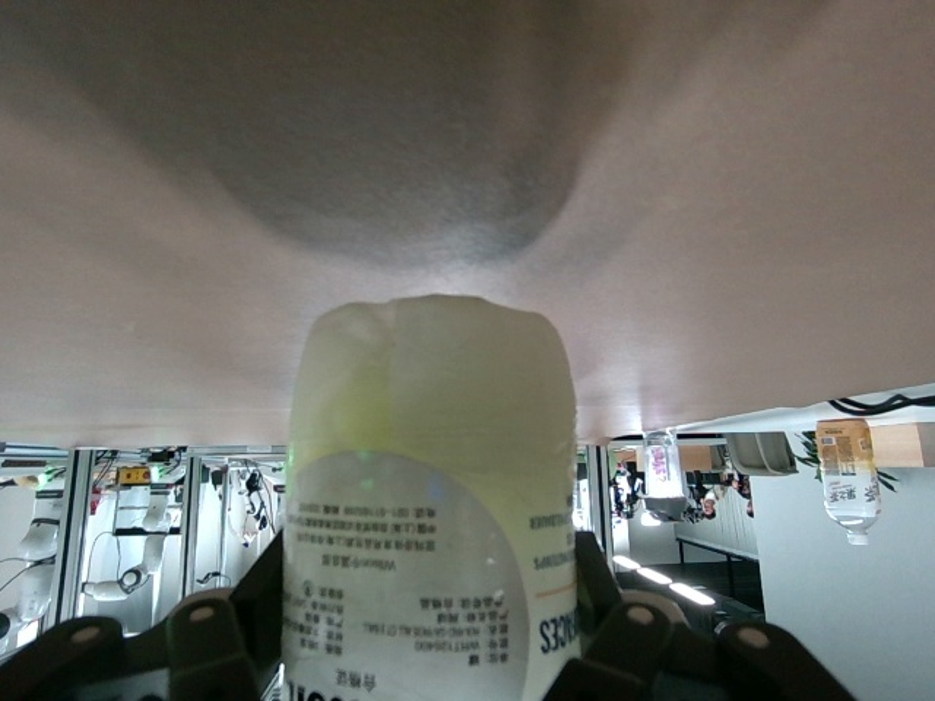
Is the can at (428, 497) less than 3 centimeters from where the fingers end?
Nope
